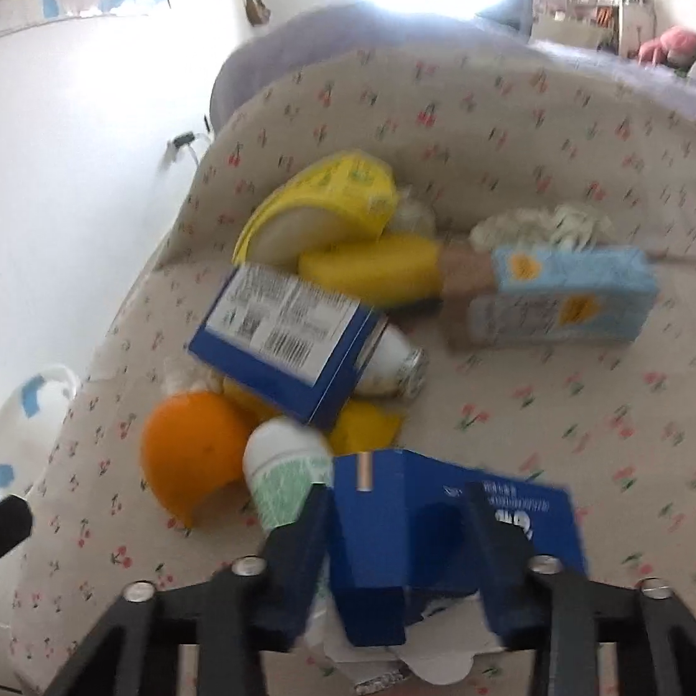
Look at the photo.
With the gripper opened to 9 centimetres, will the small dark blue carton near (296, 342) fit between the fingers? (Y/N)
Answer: Y.
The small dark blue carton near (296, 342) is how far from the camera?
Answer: 6.4 inches.
